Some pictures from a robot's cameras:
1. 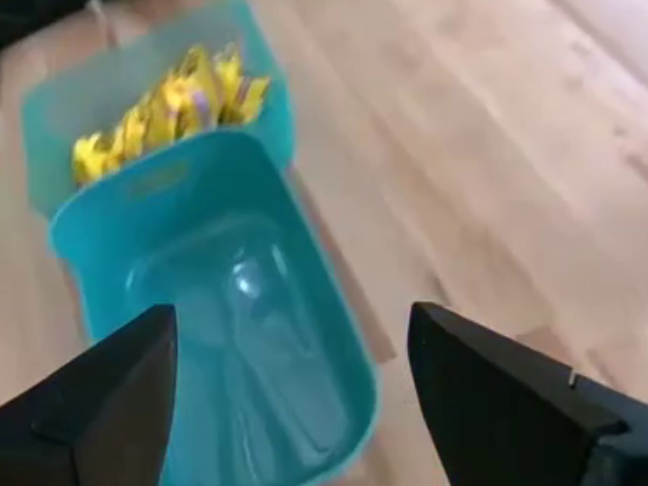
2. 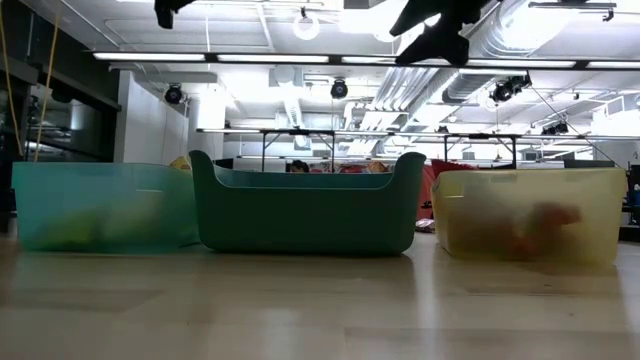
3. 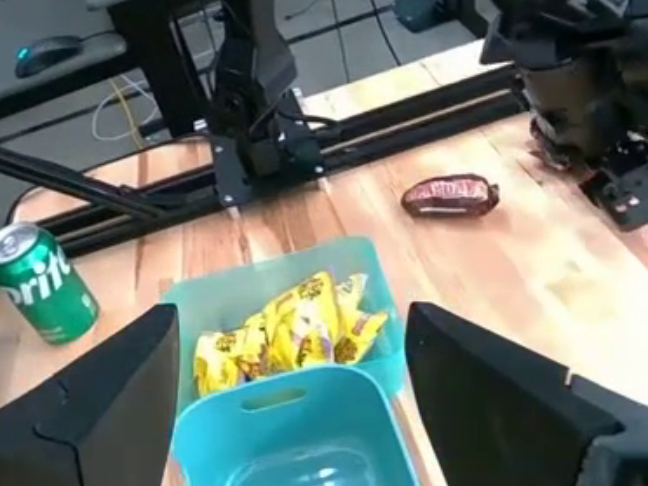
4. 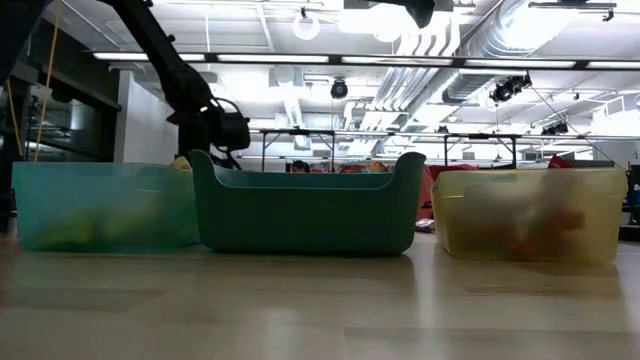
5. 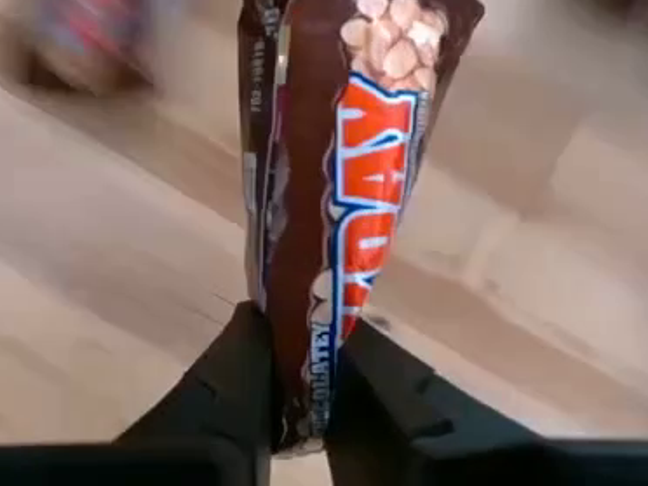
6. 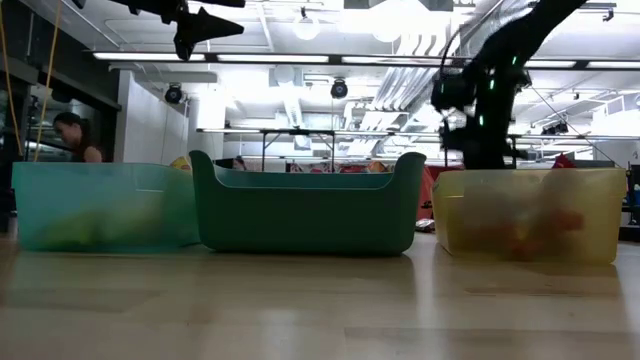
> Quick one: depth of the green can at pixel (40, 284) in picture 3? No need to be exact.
49 centimetres
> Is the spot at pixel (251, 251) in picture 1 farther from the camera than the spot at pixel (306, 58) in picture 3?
no
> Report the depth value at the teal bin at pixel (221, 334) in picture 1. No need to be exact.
36 centimetres
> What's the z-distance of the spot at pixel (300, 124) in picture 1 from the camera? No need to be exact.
43 centimetres
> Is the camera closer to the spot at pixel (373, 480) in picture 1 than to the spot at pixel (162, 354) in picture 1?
no
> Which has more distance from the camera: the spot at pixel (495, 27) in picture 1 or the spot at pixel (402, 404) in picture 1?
the spot at pixel (495, 27) in picture 1
